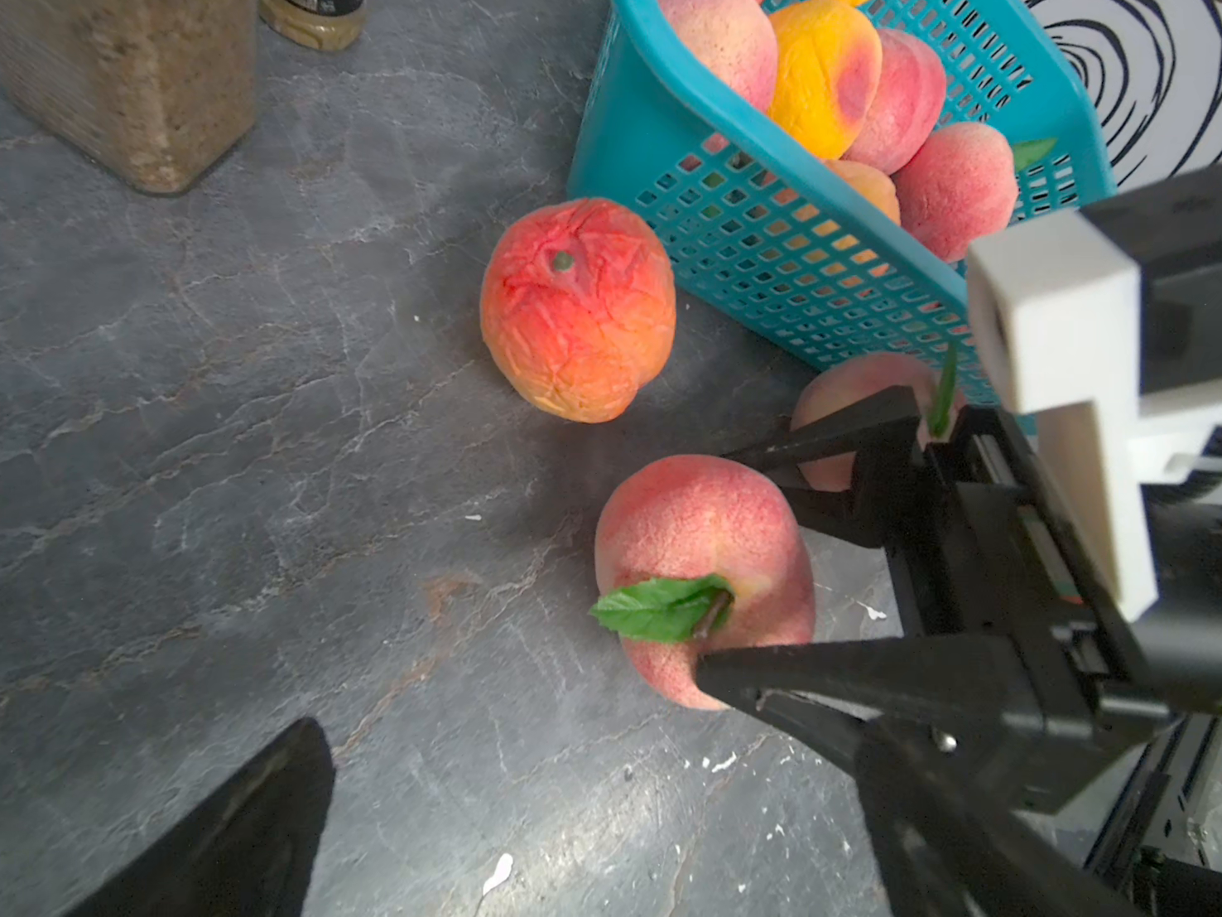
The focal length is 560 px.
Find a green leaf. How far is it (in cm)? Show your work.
Pixel: (660, 608)
Edges: (594, 615), (711, 606)
Span in pixels = sqrt((711 - 594)^2 + (615 - 606)^2) = 117 px
Actual span ≈ 3.6 cm
Depth = focal length * actual span / span in pixels = 560 * 3.6 / 117 = 17.2 cm
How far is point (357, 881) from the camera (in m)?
0.157
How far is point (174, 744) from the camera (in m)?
0.145
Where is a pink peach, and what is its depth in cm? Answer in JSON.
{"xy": [721, 24], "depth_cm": 22.3}
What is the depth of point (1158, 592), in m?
0.142
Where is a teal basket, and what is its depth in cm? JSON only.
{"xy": [781, 245], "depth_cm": 21.6}
